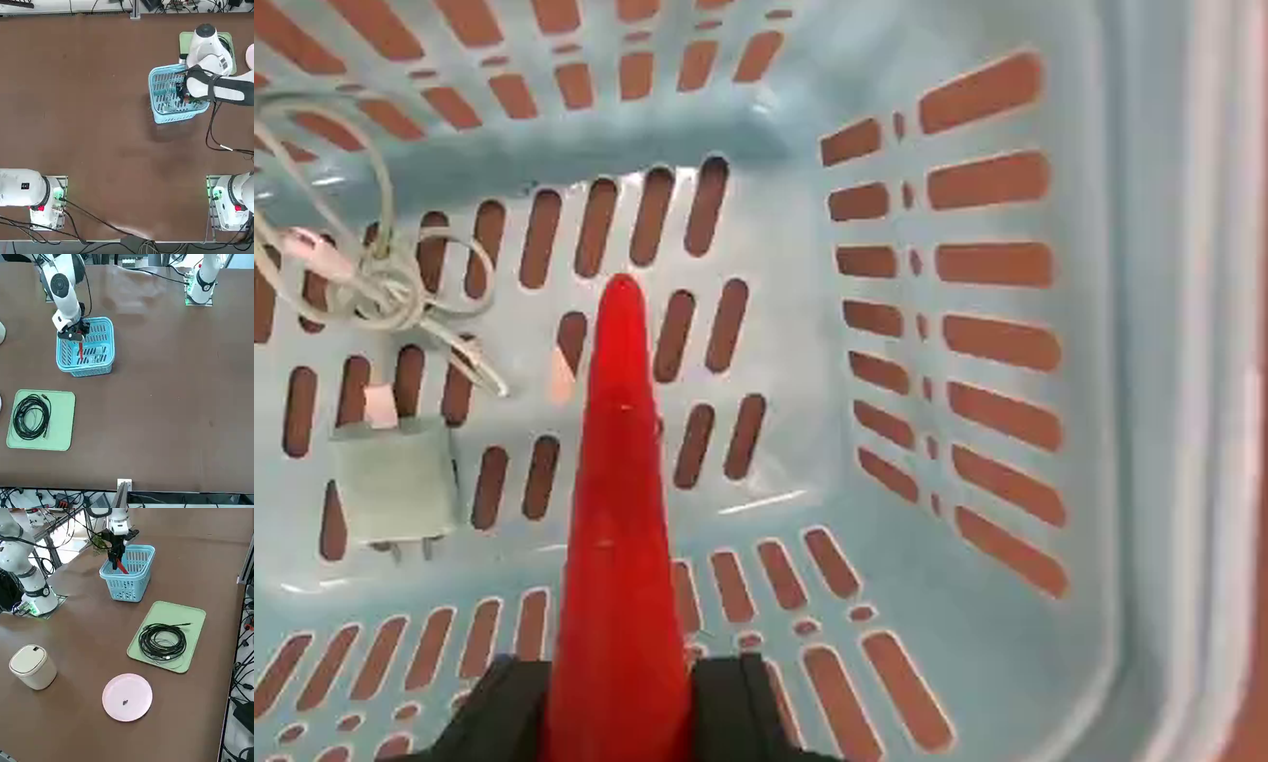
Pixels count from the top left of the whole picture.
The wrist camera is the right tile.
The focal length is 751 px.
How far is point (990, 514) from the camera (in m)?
0.21
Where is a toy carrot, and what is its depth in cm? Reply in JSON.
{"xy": [617, 580], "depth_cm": 13.7}
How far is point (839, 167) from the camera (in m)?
0.26
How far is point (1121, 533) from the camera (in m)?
0.16
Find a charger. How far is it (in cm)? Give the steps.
Position in the image: (397, 487)
Edge pixels: (336, 490), (454, 476)
Size in pixels = sqrt((454 - 336)**2 + (490 - 476)**2) = 119 px
True size ~ 4.4 cm
Depth = focal length * true size / size in pixels = 751 * 4.4 / 119 = 27.8 cm
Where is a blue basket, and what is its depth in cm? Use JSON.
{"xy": [1133, 464], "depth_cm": 15.2}
